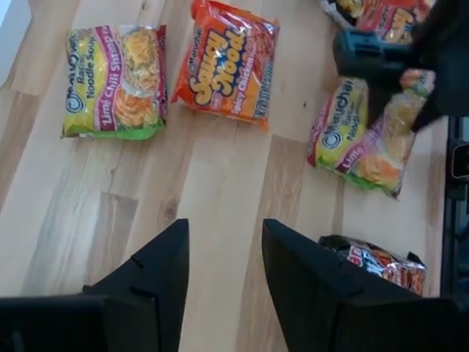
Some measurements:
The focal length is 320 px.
Straight-line range from the fingertips to the packet located at (366,134): 29 cm.
